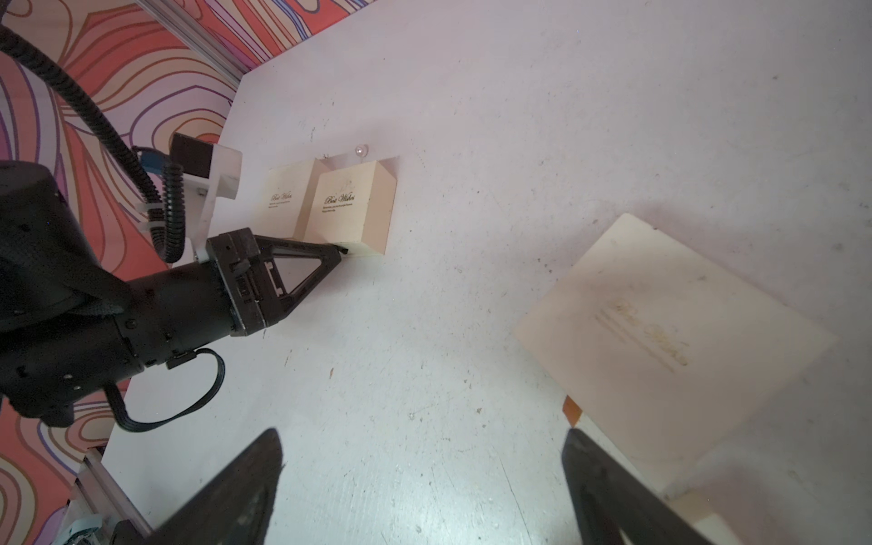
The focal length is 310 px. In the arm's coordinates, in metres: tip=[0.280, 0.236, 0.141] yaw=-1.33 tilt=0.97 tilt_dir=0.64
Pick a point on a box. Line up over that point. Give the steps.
Box: at (352, 207)
Where the gripper would land: (521, 429)
Offset right in the image ≈ -0.129 m
Offset up in the image ≈ 0.178 m
Image right, in the arm's axes = (cos(yaw), sin(yaw)) = (cos(-1.33), sin(-1.33)) = (0.238, -0.971)
Image up, in the arm's axes = (-sin(yaw), cos(yaw)) = (0.971, 0.238)
Move = offset right × image right + offset up × image up = -0.129 × (0.238, -0.971) + 0.178 × (0.971, 0.238) = (0.142, 0.168) m
Goal = tip + move = (0.280, 0.236) + (0.142, 0.168) = (0.422, 0.404) m
Distance to move = √(0.142² + 0.168²) = 0.220 m
Already lined up (within 0.02 m)? 0.220 ≥ 0.02, so no
